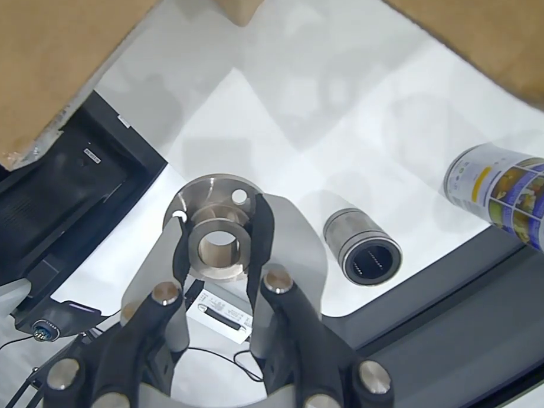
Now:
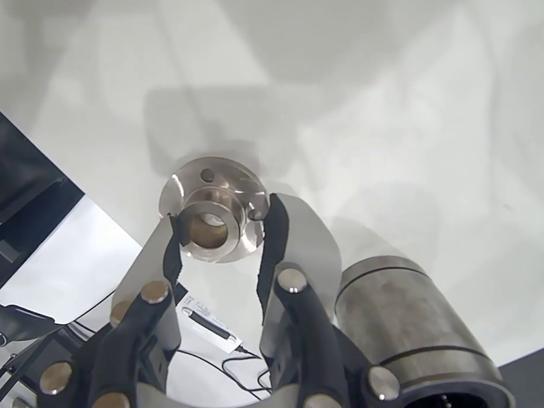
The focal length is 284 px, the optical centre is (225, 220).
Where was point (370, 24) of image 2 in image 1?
[329, 107]
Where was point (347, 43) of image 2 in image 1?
[320, 114]
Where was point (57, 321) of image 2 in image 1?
[103, 313]
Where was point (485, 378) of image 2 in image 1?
[384, 238]
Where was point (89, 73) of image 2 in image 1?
[205, 129]
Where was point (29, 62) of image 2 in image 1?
[174, 124]
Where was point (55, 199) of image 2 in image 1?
[103, 212]
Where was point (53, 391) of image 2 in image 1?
on the gripper
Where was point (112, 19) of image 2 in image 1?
[219, 106]
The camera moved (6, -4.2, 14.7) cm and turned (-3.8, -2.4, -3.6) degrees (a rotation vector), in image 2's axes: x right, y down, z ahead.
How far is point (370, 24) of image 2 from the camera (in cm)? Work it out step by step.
Match in image 1: (329, 107)
Lens distortion: too large to triangulate
Depth by eye ≈ 10.2 cm
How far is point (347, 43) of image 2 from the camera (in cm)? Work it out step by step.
Match in image 1: (320, 114)
Lens distortion: too large to triangulate
Depth by eye ≈ 10.6 cm
